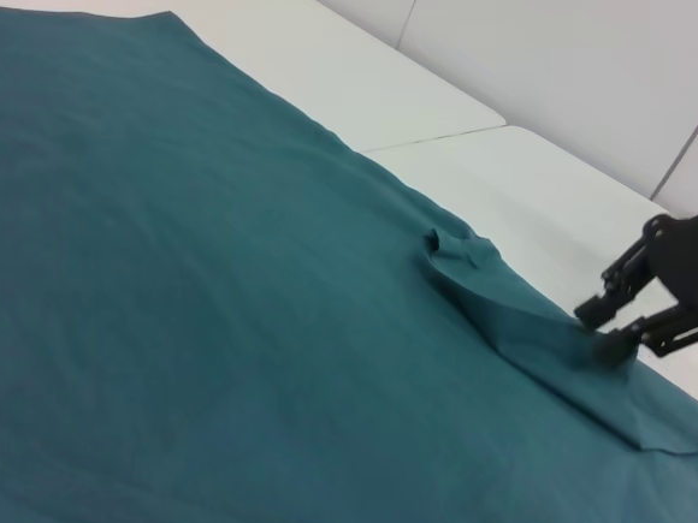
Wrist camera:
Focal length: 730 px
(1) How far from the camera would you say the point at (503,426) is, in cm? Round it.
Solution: around 40 centimeters
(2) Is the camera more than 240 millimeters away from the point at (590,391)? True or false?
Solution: true
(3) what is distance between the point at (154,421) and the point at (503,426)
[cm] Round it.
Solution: around 19 centimeters
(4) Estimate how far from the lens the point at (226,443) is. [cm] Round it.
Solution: around 32 centimeters
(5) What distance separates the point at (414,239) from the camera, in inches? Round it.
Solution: around 21 inches
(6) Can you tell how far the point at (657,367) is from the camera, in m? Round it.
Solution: around 0.52 meters
